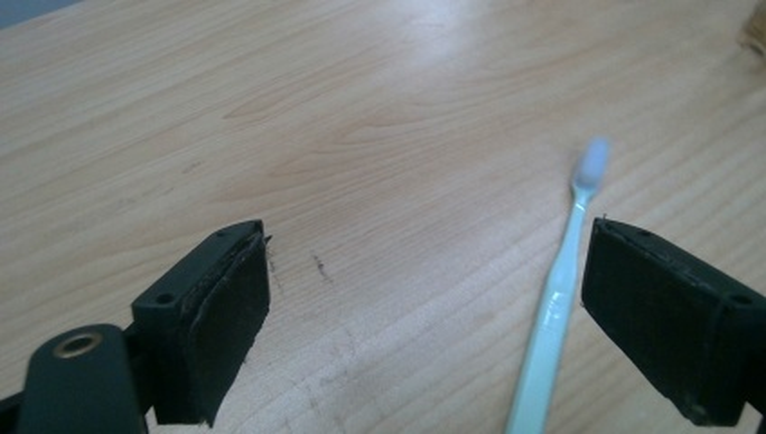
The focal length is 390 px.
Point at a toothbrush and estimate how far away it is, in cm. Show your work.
Location: (557, 306)
Endpoints: (547, 284), (575, 291)
Span in pixels = √((575 - 547)² + (291 - 284)²) = 29 px
Real span ≈ 1.2 cm
Depth = focal length · real span / span in pixels = 390 · 1.2 / 29 = 16.1 cm
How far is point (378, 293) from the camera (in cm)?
18.2
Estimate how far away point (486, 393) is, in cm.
15.9
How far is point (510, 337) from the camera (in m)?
0.169
